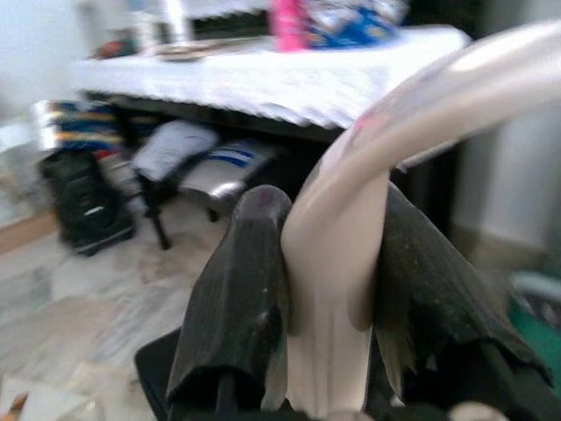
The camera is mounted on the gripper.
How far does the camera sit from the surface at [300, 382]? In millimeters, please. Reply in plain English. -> In this image, the depth of the surface at [300, 382] is roughly 87 millimeters.
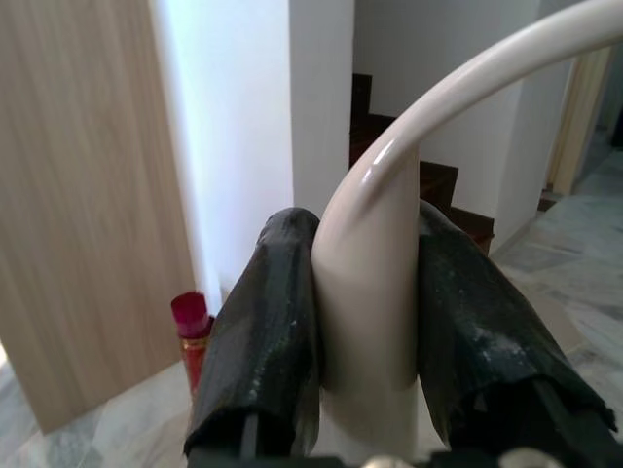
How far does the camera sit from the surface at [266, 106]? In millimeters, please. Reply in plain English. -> In this image, the depth of the surface at [266, 106] is roughly 644 millimeters.
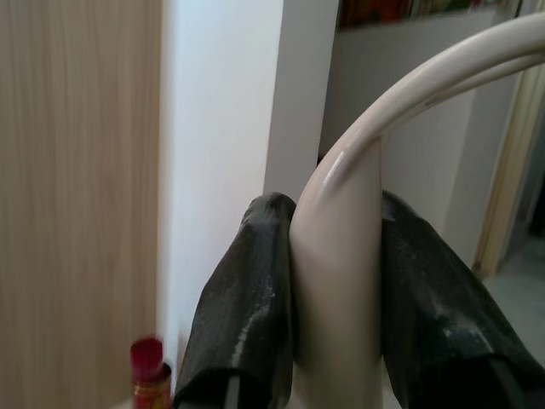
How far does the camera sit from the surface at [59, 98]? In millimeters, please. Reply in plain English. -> In this image, the depth of the surface at [59, 98] is roughly 753 millimeters.
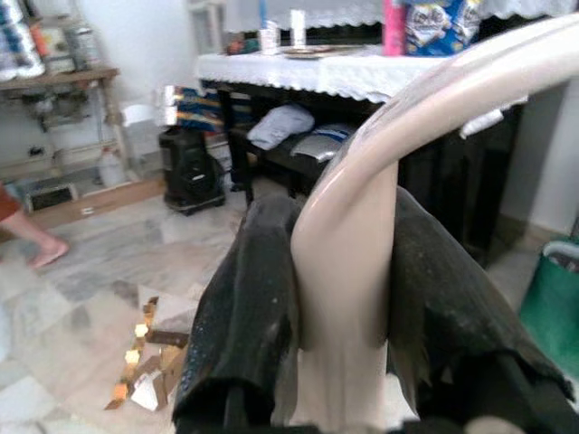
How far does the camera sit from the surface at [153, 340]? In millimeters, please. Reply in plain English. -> In this image, the depth of the surface at [153, 340] is roughly 1060 millimeters.
